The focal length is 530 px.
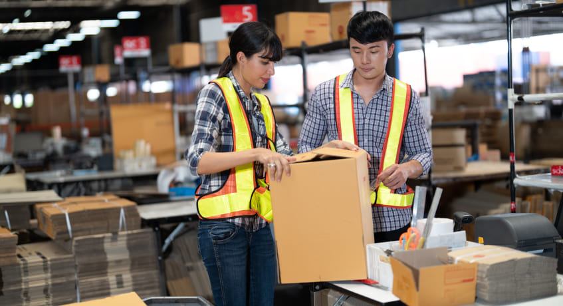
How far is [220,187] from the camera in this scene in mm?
2043

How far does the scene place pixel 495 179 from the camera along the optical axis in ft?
21.0

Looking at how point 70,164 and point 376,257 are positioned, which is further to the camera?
point 70,164

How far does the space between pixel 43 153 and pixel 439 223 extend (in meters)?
9.81

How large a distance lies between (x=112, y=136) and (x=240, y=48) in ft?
16.3

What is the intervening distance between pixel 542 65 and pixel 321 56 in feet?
25.2

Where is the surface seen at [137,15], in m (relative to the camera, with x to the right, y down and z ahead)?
(-4.97, -4.75, 18.48)

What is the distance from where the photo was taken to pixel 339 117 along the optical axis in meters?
2.25

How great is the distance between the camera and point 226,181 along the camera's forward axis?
2049 millimetres

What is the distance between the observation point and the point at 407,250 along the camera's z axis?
1.63 metres

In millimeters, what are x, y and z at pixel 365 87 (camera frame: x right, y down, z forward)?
(357, -279, 2279)

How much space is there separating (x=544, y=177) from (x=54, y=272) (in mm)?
3047

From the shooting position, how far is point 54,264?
138 inches

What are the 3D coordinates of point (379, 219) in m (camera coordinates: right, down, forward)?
(0.40, 0.27, 2.19)

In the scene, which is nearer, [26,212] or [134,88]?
[26,212]

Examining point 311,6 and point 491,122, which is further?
point 311,6

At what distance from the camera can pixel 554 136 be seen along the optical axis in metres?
7.54

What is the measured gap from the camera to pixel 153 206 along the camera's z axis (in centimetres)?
452

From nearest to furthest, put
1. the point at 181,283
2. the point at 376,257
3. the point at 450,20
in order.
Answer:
the point at 376,257 < the point at 181,283 < the point at 450,20

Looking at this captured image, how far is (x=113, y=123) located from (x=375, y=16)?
5071 millimetres

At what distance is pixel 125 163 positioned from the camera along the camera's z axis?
6.63 meters

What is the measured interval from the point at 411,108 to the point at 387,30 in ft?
1.18

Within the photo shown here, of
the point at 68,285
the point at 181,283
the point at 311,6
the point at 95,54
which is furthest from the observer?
the point at 95,54
